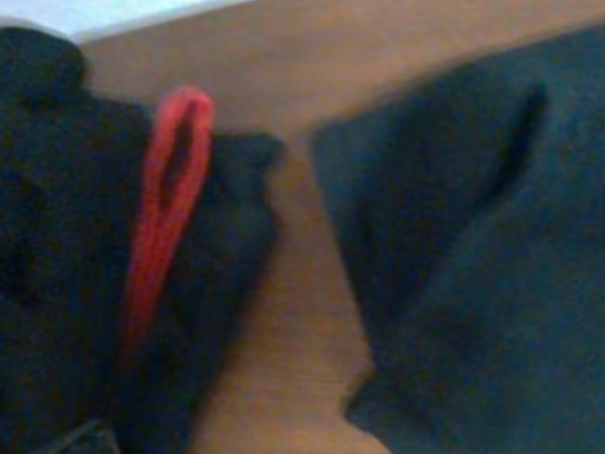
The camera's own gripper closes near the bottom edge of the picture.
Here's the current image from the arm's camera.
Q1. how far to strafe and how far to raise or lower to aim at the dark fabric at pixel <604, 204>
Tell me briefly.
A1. Shift it 9.3 cm to the right and 0.2 cm up.

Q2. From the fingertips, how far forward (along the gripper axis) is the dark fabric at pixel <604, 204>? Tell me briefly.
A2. 12.6 cm from the fingertips.

